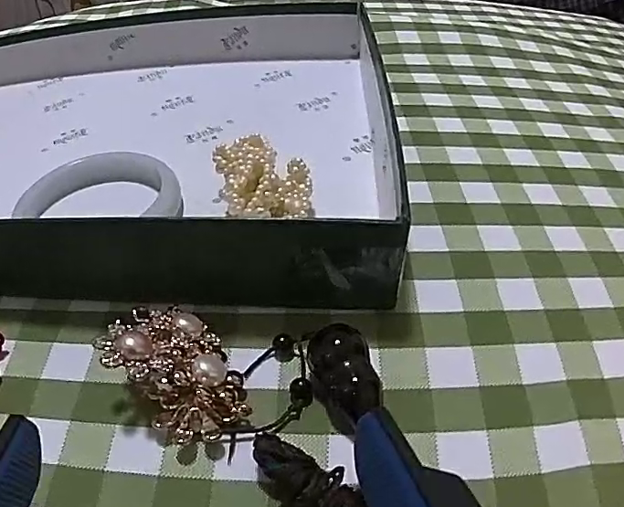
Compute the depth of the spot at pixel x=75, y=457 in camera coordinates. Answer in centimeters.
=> 13.3 centimeters
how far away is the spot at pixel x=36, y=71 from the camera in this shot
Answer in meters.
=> 0.330 meters
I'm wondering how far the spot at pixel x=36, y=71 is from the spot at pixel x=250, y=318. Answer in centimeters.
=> 26.8 centimeters
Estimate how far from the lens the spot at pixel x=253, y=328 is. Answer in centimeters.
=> 17.0 centimeters
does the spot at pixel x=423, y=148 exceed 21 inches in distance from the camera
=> No
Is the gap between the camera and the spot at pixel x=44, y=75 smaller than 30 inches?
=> Yes
